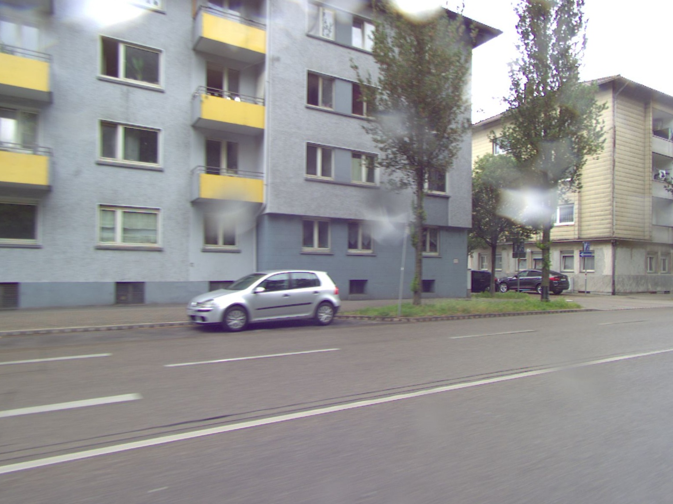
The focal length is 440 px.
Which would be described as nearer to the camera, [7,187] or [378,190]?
[7,187]

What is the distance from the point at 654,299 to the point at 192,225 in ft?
76.5

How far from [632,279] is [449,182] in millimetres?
17760

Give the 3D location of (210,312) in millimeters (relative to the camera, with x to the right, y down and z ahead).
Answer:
(-2987, 1385, 10123)

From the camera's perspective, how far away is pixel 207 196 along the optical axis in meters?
15.0

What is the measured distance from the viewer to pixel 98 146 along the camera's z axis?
14291 mm

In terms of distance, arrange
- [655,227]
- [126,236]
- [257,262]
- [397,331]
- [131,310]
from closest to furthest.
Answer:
1. [397,331]
2. [131,310]
3. [126,236]
4. [257,262]
5. [655,227]

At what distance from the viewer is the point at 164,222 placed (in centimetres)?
1513

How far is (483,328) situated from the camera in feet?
36.7

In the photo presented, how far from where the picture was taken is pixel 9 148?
42.0 feet

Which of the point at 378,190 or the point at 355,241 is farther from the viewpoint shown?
the point at 355,241

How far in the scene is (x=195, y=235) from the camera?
15.7m

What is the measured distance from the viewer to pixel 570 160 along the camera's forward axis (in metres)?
17.7

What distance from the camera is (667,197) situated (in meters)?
32.7

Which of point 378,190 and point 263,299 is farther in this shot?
point 378,190

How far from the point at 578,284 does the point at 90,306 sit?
95.6ft

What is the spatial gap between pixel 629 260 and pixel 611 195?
180 inches

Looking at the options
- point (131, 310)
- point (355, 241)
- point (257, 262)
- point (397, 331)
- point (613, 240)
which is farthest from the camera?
point (613, 240)

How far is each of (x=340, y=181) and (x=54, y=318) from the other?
1090 centimetres

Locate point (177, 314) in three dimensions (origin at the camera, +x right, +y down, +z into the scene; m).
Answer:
(-4.62, 1.74, 12.38)

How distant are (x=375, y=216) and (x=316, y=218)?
266cm

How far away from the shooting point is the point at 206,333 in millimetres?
9924

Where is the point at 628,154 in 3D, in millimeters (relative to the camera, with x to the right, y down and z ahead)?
(19165, -6179, 29943)
